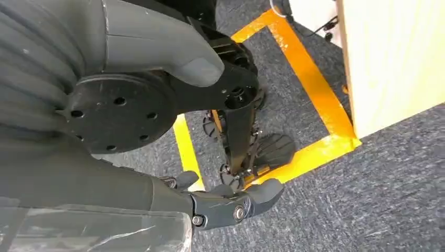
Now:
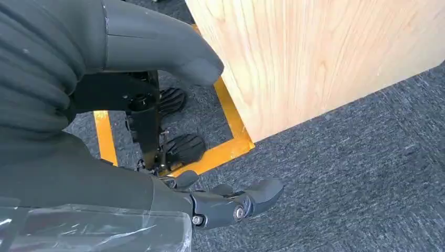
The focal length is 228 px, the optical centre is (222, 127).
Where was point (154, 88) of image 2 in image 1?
[255, 79]
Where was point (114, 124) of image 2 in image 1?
[191, 129]
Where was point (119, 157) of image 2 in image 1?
[200, 162]
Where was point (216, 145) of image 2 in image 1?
[308, 144]
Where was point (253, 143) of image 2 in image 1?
[358, 139]
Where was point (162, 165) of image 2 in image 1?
[248, 169]
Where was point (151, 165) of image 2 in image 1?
[236, 170]
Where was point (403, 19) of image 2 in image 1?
out of view
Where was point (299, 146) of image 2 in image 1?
[431, 139]
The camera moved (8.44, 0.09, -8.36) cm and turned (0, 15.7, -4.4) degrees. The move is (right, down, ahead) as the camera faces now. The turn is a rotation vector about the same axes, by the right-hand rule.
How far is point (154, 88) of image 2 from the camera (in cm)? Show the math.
In image 1: (255, 79)
Lens distortion: small
With the camera's turn undone = (255, 79) rotated by (0, -15.7, 4.4) degrees = (196, 79)
Parallax in x = 196 - 154 = 42 px
Pixels from centre = 196 - 222 = -26 px
Depth = (focal length × move right - pixels from centre × move ahead) / parallax = (228 × 8.44 - (-26) × (-8.36)) / 42 = (1924.32 - 217.36) / 42 = 1706.96 / 42 = 40.6 cm
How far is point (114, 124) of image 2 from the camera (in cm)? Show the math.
In image 1: (191, 129)
Lens distortion: small
With the camera's turn undone = (191, 129) rotated by (0, -15.7, 4.4) degrees = (123, 124)
Parallax in x = 123 - 114 = 9 px, too small to triangulate
Depth by eye ≈ 99.6 cm
